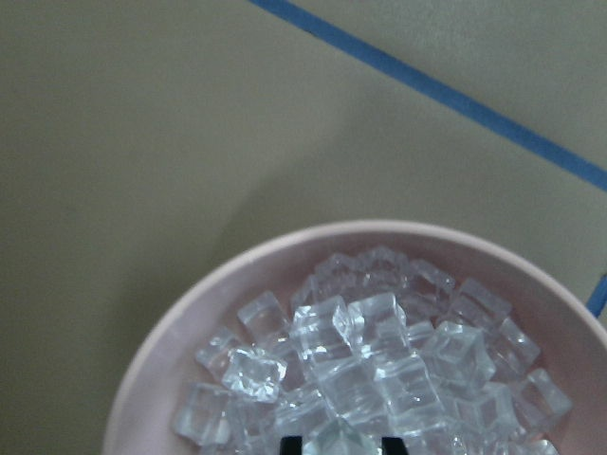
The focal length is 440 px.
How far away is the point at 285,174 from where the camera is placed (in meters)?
0.248

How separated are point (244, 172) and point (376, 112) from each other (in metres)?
0.081

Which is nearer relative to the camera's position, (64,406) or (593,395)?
(593,395)

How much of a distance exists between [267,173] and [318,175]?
0.028 metres

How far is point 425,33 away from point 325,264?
14.1 cm

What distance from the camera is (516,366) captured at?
19.5 cm

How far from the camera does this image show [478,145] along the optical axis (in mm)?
244

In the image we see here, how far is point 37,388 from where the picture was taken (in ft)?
0.847

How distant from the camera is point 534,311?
0.179 m

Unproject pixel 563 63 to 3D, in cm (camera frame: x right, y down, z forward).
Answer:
(14.3, -8.9, 24.0)

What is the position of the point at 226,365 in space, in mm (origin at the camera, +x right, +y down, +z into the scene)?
(-36, 63, 199)

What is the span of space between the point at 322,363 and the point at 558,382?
0.103 meters

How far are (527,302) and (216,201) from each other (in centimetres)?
16.4

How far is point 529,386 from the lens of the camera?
0.639 feet

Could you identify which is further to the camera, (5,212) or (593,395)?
(5,212)

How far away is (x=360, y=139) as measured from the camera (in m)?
0.246

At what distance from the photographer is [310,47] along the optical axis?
9.62 inches

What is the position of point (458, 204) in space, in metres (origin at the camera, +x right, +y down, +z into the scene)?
(0.086, -0.012, 0.246)

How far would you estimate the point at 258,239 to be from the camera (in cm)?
25.0

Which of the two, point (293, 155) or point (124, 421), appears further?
point (293, 155)

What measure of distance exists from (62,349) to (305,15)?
0.779 ft
